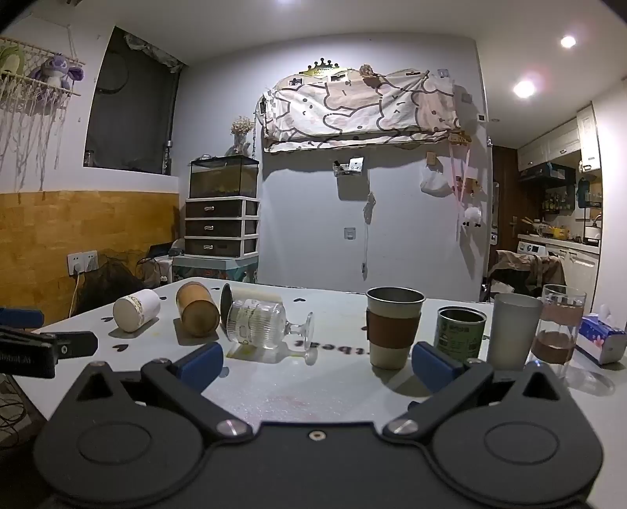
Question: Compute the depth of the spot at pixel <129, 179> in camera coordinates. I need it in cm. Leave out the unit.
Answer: 117.1

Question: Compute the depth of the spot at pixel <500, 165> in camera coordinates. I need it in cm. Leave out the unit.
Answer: 281.8

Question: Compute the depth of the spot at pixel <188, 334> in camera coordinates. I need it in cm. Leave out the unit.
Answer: 46.8

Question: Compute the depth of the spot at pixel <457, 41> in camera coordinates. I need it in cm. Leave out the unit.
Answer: 102.5

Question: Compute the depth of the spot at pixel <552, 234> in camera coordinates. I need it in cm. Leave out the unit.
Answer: 217.1

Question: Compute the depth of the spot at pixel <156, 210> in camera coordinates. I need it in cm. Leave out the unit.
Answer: 138.9

